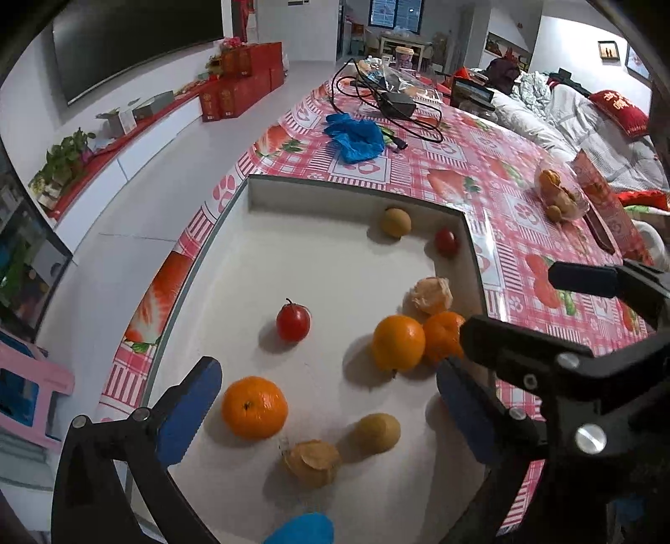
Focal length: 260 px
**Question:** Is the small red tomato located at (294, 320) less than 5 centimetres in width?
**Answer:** Yes

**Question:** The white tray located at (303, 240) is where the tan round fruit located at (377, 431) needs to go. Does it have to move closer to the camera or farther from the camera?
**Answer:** farther

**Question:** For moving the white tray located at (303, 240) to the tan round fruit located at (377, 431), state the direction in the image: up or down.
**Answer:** down

